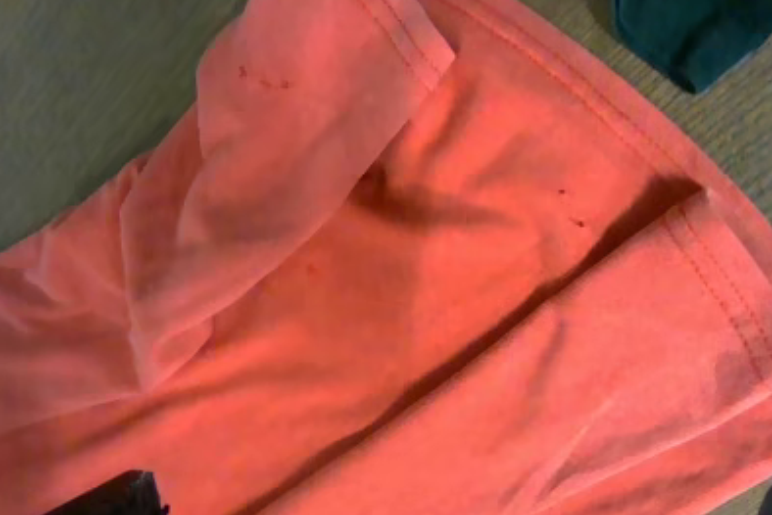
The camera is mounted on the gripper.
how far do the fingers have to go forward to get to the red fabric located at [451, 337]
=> 13.2 centimetres
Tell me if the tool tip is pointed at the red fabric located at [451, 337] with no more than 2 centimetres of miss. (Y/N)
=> N
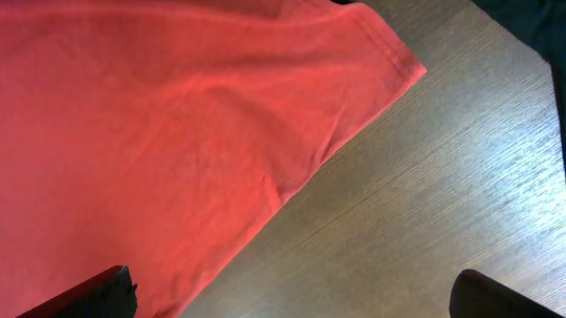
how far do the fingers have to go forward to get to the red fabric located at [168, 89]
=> 20.3 centimetres
